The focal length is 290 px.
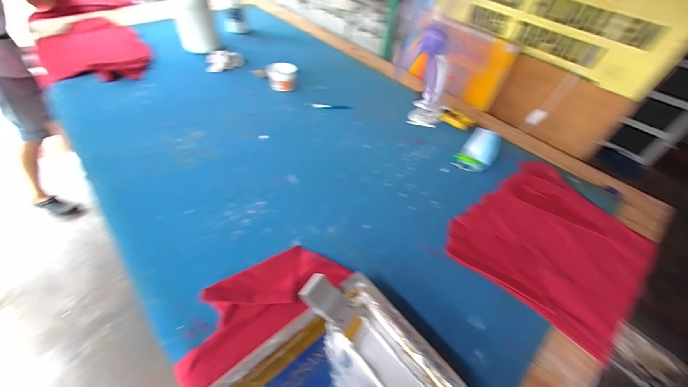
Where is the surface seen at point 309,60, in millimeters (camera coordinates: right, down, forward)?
(-160, -624, 1370)

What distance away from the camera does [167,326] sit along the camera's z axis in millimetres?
557

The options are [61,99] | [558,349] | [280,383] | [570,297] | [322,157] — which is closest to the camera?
[280,383]

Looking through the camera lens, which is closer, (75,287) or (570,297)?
(570,297)

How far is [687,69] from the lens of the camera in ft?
5.881

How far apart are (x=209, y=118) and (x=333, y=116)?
1.406ft

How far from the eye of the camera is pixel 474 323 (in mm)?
598

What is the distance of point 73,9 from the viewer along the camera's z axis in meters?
1.593

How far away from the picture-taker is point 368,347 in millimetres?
545

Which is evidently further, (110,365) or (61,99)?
(110,365)

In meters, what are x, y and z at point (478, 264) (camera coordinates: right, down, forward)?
(0.311, 0.165, 0.674)

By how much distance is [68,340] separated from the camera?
1.306 m

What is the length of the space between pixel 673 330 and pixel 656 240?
94.6cm

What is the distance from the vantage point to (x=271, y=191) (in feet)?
2.609

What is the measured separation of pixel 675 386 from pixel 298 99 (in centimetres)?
196.1

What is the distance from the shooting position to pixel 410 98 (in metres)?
1.139

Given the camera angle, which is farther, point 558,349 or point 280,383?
point 558,349

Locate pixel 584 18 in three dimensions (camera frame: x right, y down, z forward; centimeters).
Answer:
(75.8, -55.4, 92.4)

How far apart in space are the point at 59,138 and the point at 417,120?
1.865 metres

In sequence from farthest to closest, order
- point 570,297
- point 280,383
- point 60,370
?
point 60,370, point 570,297, point 280,383

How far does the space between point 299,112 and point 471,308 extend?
0.835 metres

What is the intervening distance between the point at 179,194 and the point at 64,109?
74.4 cm

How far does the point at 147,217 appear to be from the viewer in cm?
73.5
